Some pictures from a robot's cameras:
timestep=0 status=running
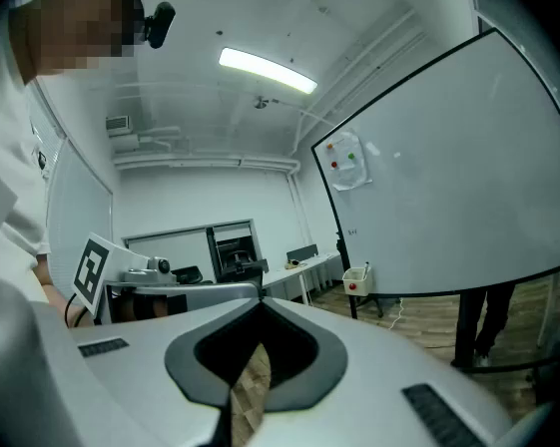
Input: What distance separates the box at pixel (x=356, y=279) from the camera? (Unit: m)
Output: About 0.69 metres.
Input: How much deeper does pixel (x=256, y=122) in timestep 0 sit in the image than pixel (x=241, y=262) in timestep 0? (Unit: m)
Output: Estimated 1.03 metres.
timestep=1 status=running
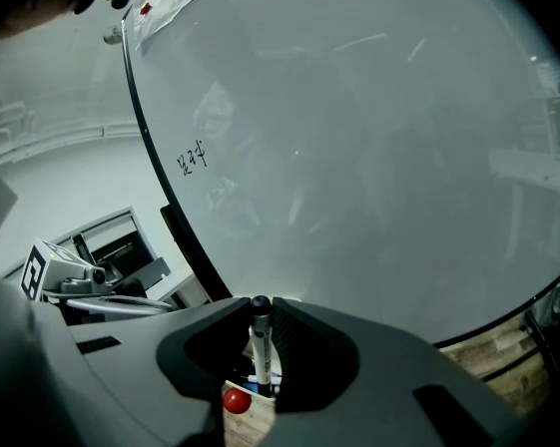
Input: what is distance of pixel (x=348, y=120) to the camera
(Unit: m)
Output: That's 0.09 metres.
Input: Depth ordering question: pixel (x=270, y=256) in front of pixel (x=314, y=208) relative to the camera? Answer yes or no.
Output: no
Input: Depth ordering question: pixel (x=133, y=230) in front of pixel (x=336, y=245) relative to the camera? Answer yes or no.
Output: no
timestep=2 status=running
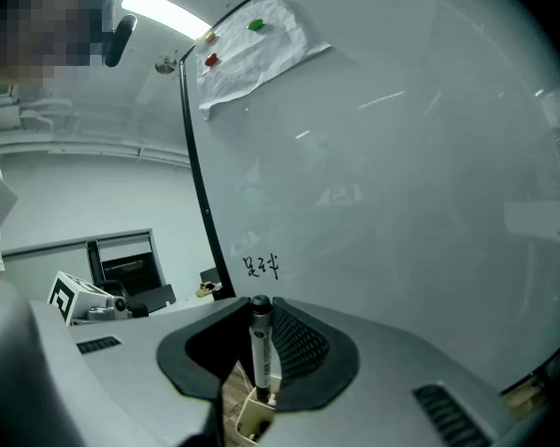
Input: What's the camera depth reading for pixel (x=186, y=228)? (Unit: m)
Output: I'd estimate 2.03 metres.
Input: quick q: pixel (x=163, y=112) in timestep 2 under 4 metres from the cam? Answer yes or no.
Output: yes
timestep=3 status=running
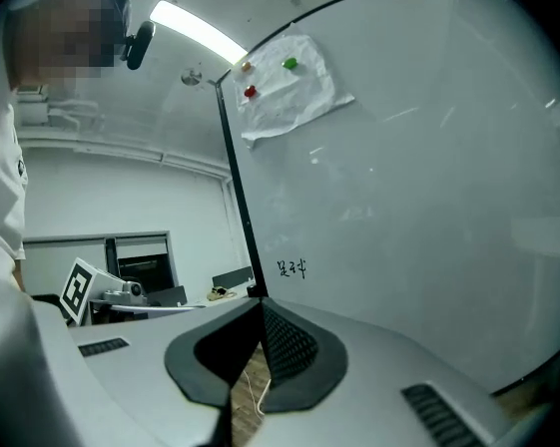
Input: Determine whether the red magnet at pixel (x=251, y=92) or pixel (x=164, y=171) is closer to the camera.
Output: The red magnet at pixel (x=251, y=92) sits closer.
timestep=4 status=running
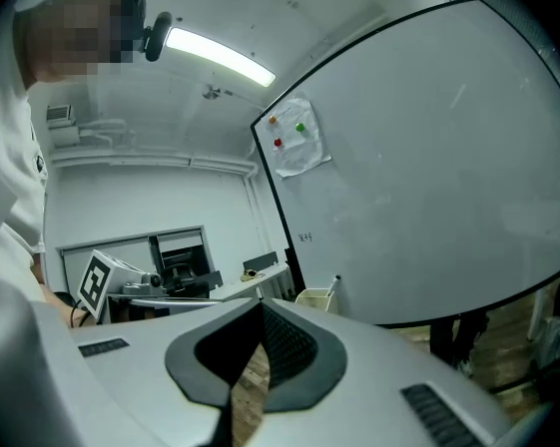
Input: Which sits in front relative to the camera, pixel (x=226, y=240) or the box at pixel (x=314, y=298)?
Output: Looks like the box at pixel (x=314, y=298).
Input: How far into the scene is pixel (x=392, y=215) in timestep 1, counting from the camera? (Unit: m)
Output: Maybe 0.10 metres.
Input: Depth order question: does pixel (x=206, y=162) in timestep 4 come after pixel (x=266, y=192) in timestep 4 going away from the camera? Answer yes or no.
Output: no
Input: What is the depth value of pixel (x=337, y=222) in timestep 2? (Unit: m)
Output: Pixel (x=337, y=222) in timestep 2 sits about 0.13 metres away.
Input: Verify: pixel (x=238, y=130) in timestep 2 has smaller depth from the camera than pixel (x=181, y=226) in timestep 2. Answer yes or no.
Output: yes
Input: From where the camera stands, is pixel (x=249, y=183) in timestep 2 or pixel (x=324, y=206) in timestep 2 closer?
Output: That would be pixel (x=324, y=206) in timestep 2.
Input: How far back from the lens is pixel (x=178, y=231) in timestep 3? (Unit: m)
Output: About 1.89 metres from the camera.
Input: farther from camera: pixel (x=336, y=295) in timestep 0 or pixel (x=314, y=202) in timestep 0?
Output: Pixel (x=314, y=202) in timestep 0, it's more distant.
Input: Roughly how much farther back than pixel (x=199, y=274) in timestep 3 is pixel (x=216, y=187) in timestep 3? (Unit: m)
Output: Close to 0.71 metres.
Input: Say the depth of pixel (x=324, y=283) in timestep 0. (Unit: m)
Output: Estimated at 3.11 metres.
